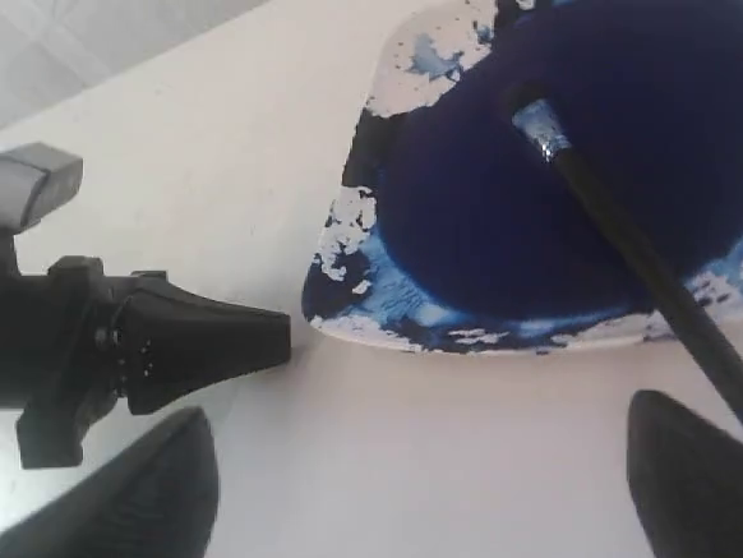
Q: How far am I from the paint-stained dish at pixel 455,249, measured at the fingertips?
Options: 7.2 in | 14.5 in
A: 7.2 in
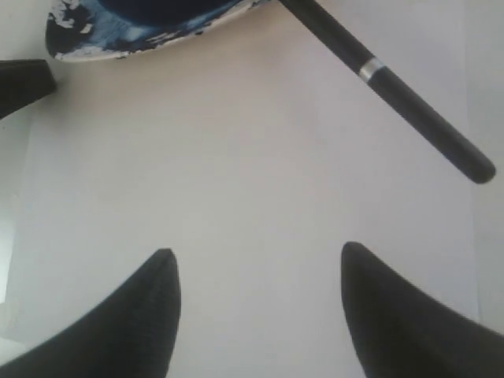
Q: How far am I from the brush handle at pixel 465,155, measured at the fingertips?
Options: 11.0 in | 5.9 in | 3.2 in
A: 3.2 in
